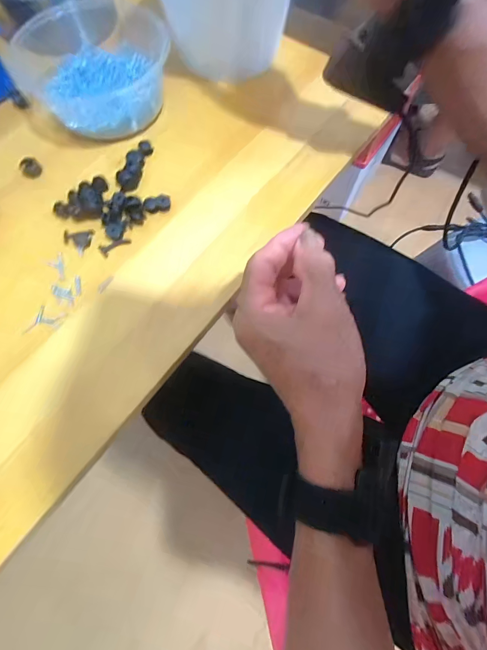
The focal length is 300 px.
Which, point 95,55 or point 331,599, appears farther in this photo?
point 95,55

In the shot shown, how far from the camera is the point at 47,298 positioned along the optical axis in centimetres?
25.9

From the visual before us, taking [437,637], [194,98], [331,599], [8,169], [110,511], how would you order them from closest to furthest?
[331,599] < [437,637] < [8,169] < [194,98] < [110,511]

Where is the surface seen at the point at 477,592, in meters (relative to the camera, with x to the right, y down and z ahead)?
(0.153, 0.175, 0.199)

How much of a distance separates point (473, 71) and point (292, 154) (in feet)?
0.498

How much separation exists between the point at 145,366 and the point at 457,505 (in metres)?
0.257

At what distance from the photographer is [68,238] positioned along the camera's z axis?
0.903 feet

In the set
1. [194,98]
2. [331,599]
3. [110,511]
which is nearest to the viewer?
[331,599]

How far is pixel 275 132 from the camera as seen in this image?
1.055 ft

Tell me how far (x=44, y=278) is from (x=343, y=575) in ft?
1.003

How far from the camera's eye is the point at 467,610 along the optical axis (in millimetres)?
206

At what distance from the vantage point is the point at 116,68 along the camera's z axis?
318 mm

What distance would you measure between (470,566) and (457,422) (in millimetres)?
101

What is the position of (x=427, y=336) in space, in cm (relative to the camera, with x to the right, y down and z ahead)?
(23.2, 1.4, 38.5)

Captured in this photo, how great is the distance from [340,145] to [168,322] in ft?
0.817

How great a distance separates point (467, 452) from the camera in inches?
9.30

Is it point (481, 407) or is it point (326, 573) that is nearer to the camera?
point (326, 573)

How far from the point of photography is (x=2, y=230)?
28.6 cm

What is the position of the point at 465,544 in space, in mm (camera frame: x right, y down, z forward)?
(156, 154, 213)

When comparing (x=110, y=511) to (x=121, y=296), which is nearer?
(x=121, y=296)

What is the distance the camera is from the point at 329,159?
0.307m

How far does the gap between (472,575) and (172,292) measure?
29.4 cm

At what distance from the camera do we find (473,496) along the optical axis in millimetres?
219
